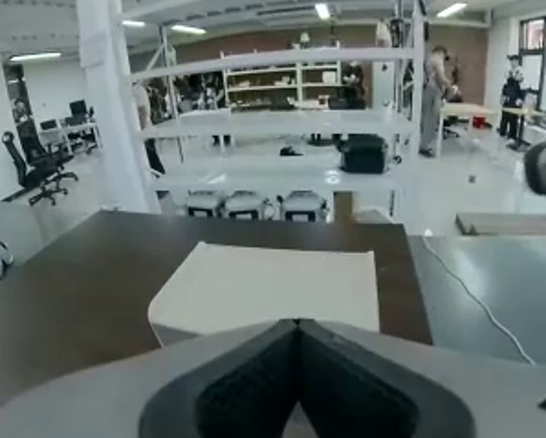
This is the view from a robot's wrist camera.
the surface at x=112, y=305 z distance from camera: 0.42 m
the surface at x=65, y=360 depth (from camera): 0.32 m
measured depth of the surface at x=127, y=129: 1.89 m
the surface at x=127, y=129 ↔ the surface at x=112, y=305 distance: 1.87 m
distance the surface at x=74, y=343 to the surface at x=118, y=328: 0.07 m
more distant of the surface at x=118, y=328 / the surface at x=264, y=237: The surface at x=264, y=237
